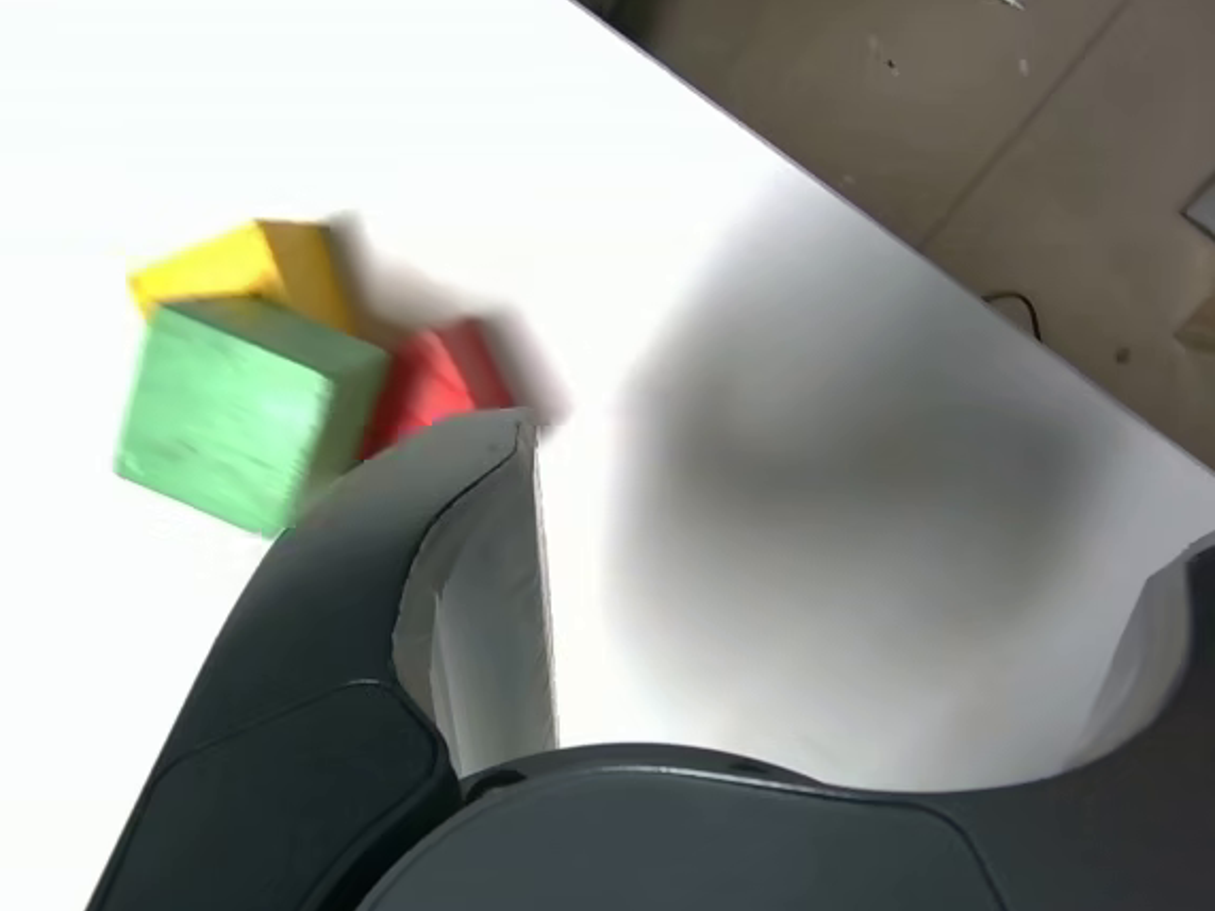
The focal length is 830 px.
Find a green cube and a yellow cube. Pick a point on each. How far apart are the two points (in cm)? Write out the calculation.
Green cube: pixel (252, 396), depth ~ 19.1 cm
Yellow cube: pixel (281, 260), depth ~ 20.9 cm
Difference across the image ~ 3.7 cm
Depth difference = 20.9 - 19.1 = 1.8 cm
Straight-line distance = sqrt(difference across the image**2 + depth difference**2) = sqrt(3.7**2 + 1.8**2) = 4.1 cm
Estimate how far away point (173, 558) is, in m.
0.273
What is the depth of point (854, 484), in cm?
23.7
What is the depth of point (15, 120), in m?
0.238
